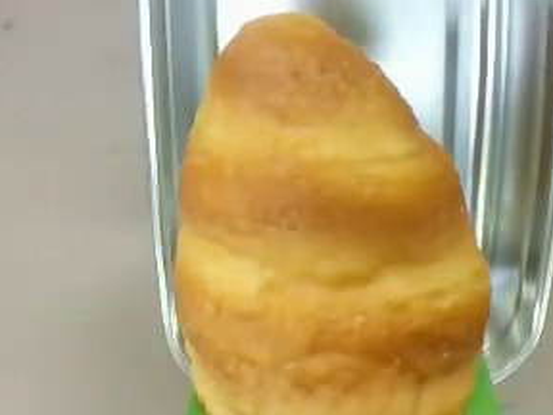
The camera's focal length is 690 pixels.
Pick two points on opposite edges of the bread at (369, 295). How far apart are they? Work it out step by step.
True span ~ 5.1 cm
Opposite edges: (178, 312), (488, 286)
Span in pixels = sqrt((488 - 178)**2 + (312 - 286)**2) = 311 px
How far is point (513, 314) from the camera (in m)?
0.24
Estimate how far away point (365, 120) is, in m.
0.10
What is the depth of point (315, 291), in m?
0.10
